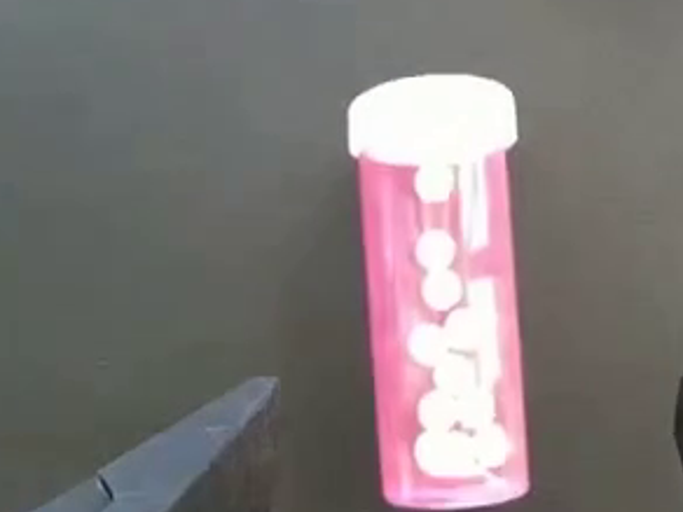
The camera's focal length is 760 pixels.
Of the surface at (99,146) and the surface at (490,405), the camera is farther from the surface at (99,146).
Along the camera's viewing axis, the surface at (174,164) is 14.5 cm out.
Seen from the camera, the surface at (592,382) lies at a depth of 12.9 cm.
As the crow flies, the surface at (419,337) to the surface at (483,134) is 3.3 cm.
